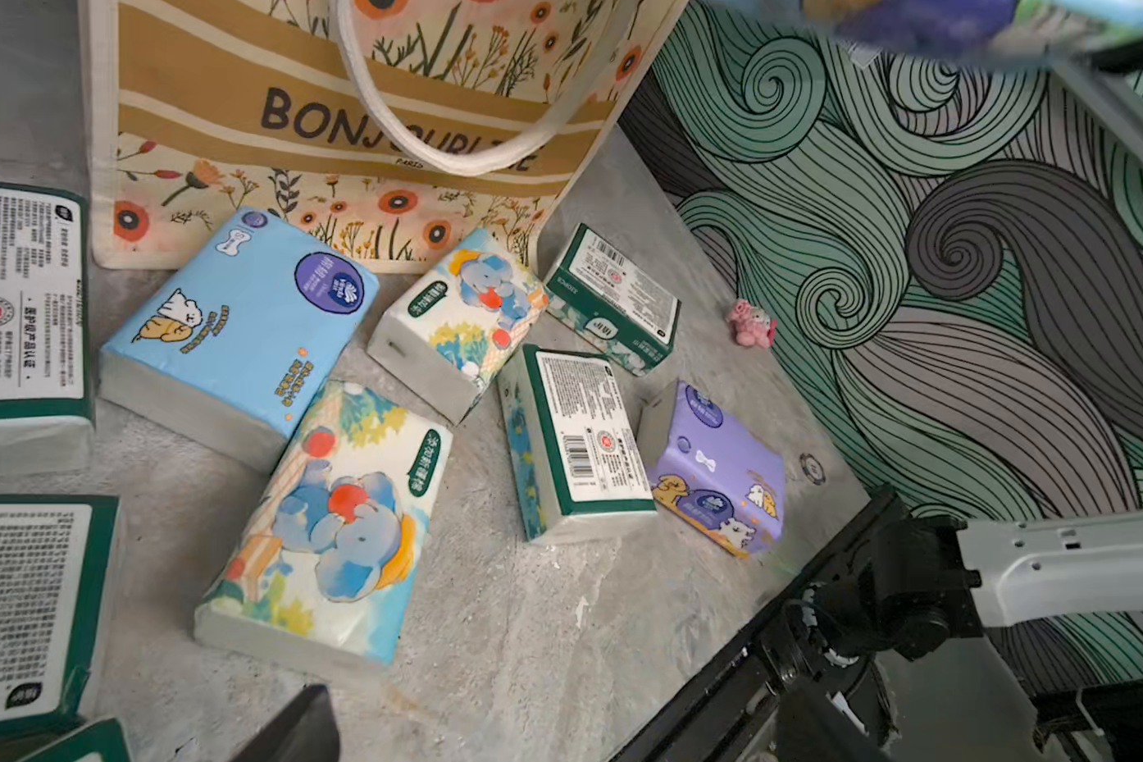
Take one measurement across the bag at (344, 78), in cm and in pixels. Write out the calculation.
Physical span: about 35.1 cm
Endpoints: (85, 78), (640, 78)
Apparent span = 640 - 85 = 555 px
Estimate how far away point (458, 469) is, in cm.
41.8
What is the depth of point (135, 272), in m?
0.362
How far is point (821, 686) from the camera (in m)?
0.487
